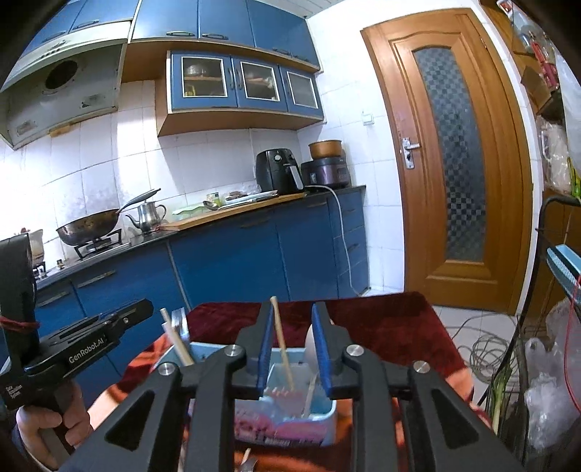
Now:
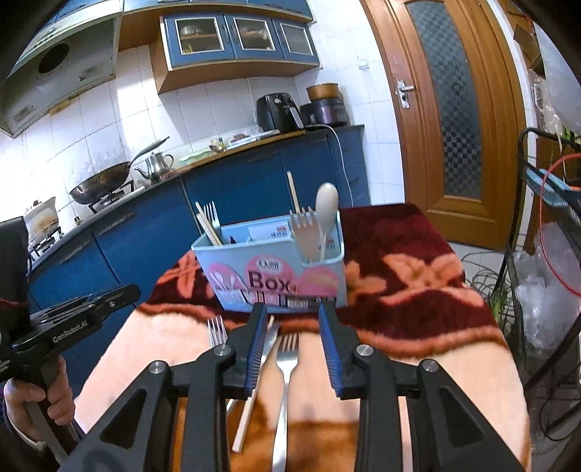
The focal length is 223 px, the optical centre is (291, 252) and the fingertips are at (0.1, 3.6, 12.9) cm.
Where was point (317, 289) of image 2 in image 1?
[301, 434]
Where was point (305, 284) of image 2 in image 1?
[286, 431]
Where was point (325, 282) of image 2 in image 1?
[310, 431]
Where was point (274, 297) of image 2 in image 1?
[250, 433]
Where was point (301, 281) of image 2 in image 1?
[282, 428]
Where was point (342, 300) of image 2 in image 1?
[330, 439]
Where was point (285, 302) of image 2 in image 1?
[263, 439]
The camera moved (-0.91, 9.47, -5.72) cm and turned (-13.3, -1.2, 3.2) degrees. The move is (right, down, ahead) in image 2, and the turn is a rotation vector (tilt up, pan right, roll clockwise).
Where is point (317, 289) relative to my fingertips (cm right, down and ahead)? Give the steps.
In image 1: (301, 434)
Lens distortion: too large to triangulate
Estimated depth ≈ 26.2 cm
Right of the camera ≈ 3.2 cm
Down from the camera ≈ 4.5 cm
From the fingertips = (right, down, depth) − fingertips = (3.2, 4.5, 26.2) − (0.1, 3.6, 12.9) = (3.1, 0.9, 13.3) cm
Between the fingers? no
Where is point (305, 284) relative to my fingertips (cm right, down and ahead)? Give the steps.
In image 1: (286, 431)
Lens distortion: too large to triangulate
Estimated depth ≈ 26.0 cm
Right of the camera = (x − centre x) × depth ÷ focal length = (305 − 291) × 26.0 ÷ 223 = 1.6 cm
Down from the camera = (y − centre y) × depth ÷ focal length = (284 − 252) × 26.0 ÷ 223 = 3.7 cm
From the fingertips = (right, down, depth) − fingertips = (1.6, 3.7, 26.0) − (0.1, 3.6, 12.9) = (1.5, 0.1, 13.1) cm
Between the fingers? no
